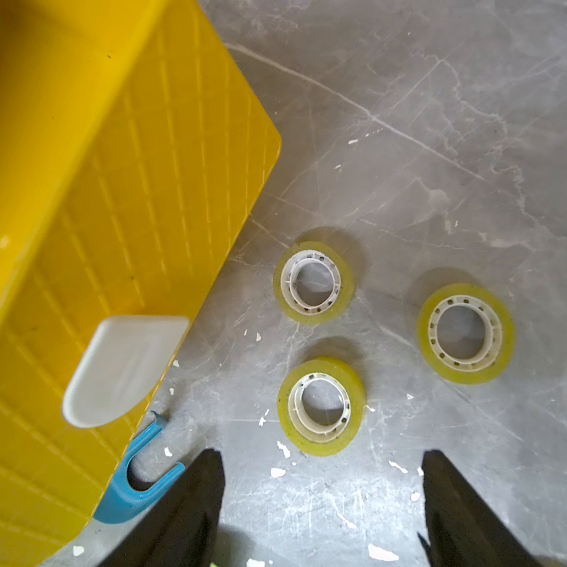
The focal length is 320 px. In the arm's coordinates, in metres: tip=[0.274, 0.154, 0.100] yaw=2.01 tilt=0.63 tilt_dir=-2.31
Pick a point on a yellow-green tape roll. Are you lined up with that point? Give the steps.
Yellow-green tape roll: pixel (320, 440)
Going straight down, the gripper lands at: (358, 404)
Gap right in the image ≈ -0.021 m
Gap up in the image ≈ -0.020 m
Image right, in the arm's axes = (cos(yaw), sin(yaw)) = (cos(2.01), sin(2.01)) = (-0.425, 0.905)
Image up, in the arm's axes = (-sin(yaw), cos(yaw)) = (-0.905, -0.425)
Move = gap right · image right + gap up · image up = -0.021 · (-0.425, 0.905) + (-0.020) · (-0.905, -0.425) = (0.027, -0.011) m
Goal = tip + move = (0.274, 0.154) + (0.027, -0.011) = (0.301, 0.143) m
Length of the move = √(0.027² + (-0.011)²) = 0.029 m
Lined up (within 0.02 m)? 0.029 ≥ 0.02, so no
